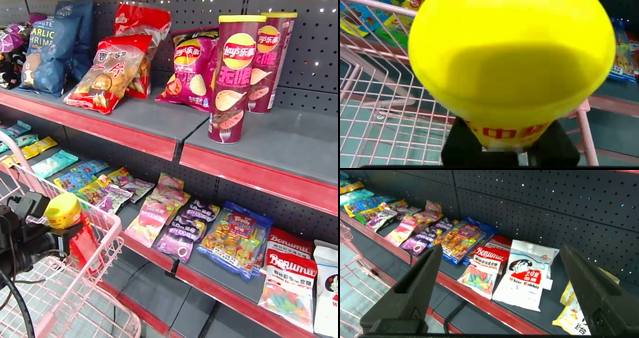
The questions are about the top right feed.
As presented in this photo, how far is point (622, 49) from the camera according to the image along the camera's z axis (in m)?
0.438

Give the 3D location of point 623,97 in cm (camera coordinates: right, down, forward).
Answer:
(35.5, 2.8, 40.3)

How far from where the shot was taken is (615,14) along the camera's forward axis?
0.482m

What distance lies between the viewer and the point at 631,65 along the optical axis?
42.0 cm

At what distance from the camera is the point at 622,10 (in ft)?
1.539

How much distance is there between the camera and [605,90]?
1.324ft

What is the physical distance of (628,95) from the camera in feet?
1.336

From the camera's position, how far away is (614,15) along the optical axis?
0.484 metres

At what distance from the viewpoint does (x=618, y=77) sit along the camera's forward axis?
0.399 metres

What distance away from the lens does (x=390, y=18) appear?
38.7cm
